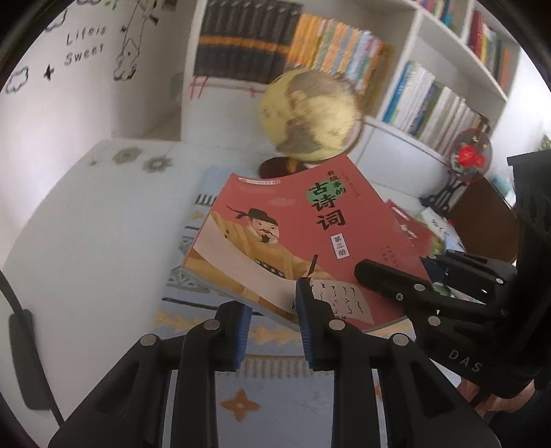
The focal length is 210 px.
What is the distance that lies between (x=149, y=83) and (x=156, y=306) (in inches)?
94.93

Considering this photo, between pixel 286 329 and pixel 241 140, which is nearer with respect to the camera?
pixel 286 329

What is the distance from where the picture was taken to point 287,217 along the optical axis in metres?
0.192

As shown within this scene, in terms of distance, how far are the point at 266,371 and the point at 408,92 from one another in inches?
28.11

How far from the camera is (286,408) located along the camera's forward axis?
184 millimetres

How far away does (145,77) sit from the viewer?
1.424m

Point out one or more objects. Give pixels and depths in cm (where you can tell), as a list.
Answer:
- red flower ornament (470, 159)
- patterned runner (276, 396): 19.3 cm
- white table (86, 241)

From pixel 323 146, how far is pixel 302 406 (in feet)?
1.276

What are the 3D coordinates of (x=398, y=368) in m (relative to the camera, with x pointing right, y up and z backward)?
(0.042, -0.046, -0.050)

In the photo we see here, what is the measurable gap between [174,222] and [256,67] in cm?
38.7

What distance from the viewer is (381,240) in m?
0.150

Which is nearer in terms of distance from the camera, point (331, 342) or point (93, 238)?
point (331, 342)

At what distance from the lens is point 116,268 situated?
247 mm

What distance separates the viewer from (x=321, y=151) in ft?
1.141

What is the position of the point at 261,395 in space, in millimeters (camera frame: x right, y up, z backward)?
(-14, -193, -192)

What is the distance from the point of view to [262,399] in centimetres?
18.7

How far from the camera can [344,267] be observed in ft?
0.485

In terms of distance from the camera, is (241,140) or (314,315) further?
(241,140)
